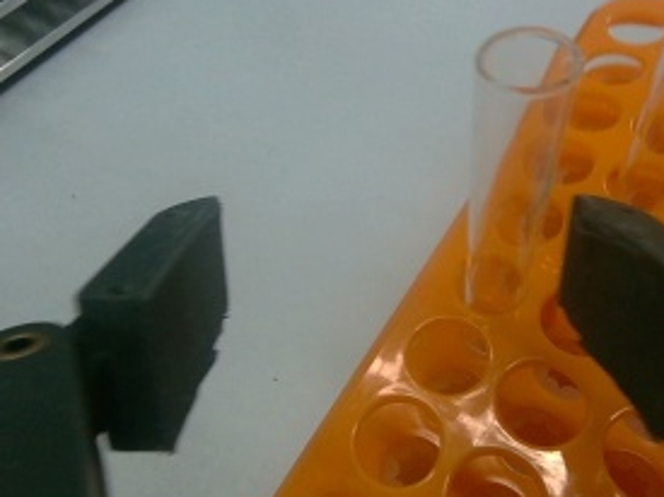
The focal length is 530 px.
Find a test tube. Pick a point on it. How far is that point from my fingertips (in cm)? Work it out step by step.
Where the fingertips would meet: at (398, 266), depth: about 11.2 cm
Test tube: at (529, 61), depth: about 7.7 cm
Ahead = object depth - fingertip depth = 7.7 - 11.2 = -3.5 cm
Right of the fingertips: about 1.7 cm
Down from the fingertips: about -3.2 cm
Straight-line distance = sqrt(ahead^2 + right^2 + down^2) = sqrt((-3.5)^2 + 1.7^2 + (-3.2)^2) = 5.0 cm
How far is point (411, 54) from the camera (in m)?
0.28
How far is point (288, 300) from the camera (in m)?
0.20
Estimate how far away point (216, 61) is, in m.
0.31
